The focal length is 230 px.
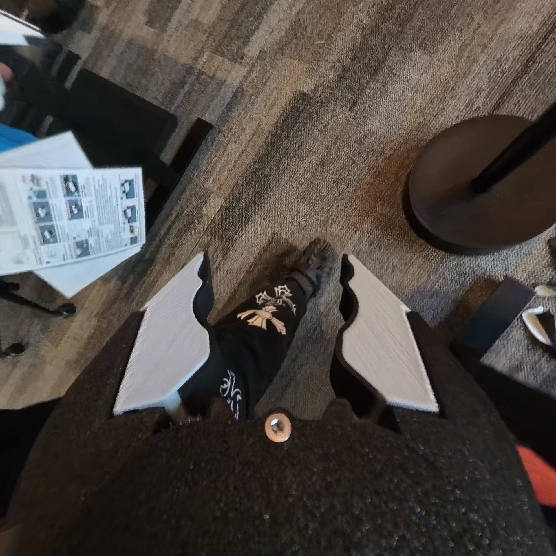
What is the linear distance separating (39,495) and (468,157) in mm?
905

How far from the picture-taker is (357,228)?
78.1 cm

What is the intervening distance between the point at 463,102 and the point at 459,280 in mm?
556

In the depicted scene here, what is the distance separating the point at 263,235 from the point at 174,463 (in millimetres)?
855

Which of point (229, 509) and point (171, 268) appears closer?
point (229, 509)

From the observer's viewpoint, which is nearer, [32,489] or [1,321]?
[32,489]

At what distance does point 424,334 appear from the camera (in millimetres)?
80

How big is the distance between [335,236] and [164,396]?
79.2 centimetres

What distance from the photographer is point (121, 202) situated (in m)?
0.77

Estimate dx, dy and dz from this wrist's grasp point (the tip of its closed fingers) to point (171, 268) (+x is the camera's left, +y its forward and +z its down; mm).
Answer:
(446, 828, -24)

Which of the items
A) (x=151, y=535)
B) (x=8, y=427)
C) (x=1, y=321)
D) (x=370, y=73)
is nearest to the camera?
(x=151, y=535)

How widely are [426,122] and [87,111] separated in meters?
1.01

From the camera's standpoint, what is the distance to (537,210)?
0.58 meters

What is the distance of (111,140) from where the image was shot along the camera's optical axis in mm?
722

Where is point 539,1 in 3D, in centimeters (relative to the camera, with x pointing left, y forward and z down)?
(-77.7, 69.4, -82.2)

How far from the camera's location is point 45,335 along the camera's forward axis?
1150 mm

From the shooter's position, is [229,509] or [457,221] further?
[457,221]

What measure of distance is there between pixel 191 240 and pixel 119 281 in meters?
0.41

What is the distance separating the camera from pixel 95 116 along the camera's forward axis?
2.178 ft

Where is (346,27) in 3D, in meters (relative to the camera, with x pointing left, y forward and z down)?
(-0.254, 0.864, -0.927)

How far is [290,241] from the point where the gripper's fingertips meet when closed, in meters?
0.70

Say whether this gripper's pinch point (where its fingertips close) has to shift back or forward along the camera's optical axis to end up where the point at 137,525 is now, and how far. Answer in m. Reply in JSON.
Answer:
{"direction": "back", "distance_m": 0.114}

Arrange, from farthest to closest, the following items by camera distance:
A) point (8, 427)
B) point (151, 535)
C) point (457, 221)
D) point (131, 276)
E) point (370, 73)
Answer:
point (131, 276) → point (370, 73) → point (457, 221) → point (8, 427) → point (151, 535)

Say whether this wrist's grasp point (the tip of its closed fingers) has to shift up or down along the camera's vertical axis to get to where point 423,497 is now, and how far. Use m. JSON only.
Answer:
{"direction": "down", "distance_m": 0.054}

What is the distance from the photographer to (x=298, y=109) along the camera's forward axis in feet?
2.91

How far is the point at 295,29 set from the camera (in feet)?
3.04

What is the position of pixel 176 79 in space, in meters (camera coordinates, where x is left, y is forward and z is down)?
(0.471, 1.079, -0.918)
